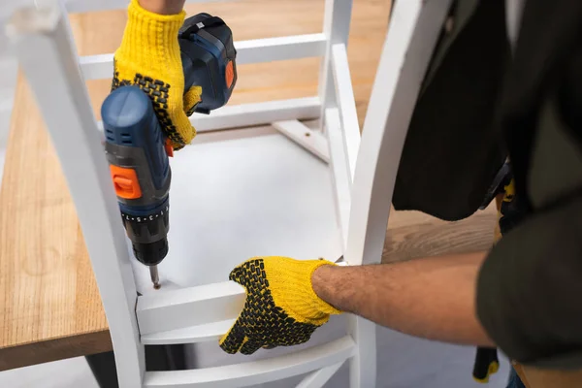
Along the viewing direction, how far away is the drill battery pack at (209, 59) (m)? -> 0.784 m.
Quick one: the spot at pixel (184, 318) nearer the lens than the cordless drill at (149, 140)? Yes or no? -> No.
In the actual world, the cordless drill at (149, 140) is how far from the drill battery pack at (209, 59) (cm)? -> 15.7 cm.
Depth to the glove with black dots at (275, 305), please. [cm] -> 73.3 cm.
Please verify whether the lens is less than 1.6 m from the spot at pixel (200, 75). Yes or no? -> Yes.
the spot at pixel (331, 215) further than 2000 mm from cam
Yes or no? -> No.
